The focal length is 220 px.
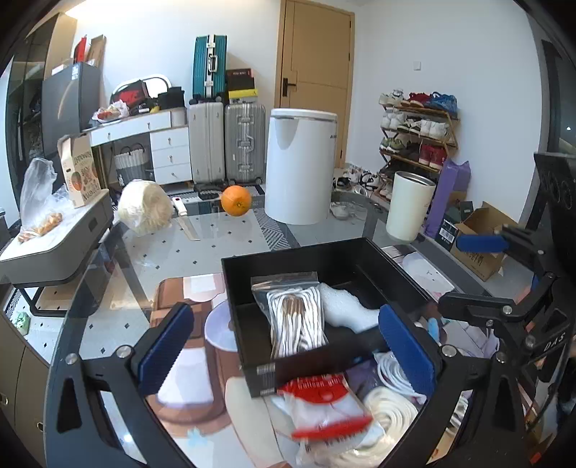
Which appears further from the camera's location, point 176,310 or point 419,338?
point 176,310

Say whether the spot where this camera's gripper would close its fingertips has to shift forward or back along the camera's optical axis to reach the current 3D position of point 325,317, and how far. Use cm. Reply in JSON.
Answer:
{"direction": "forward", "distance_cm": 9.7}

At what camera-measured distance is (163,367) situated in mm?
68

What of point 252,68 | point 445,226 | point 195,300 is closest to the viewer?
point 195,300

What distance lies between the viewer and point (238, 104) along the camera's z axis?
1559 mm

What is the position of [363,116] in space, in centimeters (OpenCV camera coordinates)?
(86.1, -138.8, 213.1)

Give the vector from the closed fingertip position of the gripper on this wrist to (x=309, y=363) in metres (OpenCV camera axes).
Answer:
(0.016, 0.056, 0.011)

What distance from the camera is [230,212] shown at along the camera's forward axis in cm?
43.3

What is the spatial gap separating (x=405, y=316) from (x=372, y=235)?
354 mm

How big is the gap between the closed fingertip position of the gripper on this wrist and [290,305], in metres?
0.093

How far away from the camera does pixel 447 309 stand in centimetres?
10.9

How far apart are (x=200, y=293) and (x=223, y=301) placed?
0.035 m

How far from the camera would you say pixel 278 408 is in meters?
0.151

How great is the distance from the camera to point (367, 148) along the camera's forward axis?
219.4 cm

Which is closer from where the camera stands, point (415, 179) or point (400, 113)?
point (415, 179)

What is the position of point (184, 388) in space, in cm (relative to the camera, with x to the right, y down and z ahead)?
(-9.6, 13.8, 15.4)

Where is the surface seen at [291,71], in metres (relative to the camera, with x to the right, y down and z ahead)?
(0.049, -1.787, 1.858)

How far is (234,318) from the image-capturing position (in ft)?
0.498

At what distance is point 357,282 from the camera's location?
28.0cm

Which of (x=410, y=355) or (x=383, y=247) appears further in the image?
(x=383, y=247)

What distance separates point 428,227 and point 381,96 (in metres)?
1.159

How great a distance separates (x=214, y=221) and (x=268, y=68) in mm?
2178

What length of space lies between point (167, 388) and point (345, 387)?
0.525ft

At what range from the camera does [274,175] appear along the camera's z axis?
414 millimetres

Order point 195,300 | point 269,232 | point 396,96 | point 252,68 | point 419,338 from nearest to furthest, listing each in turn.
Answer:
point 419,338
point 195,300
point 269,232
point 396,96
point 252,68

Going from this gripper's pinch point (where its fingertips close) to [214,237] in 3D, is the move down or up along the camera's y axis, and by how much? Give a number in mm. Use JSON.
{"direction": "up", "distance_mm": 37}

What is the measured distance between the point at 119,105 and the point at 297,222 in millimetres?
2026
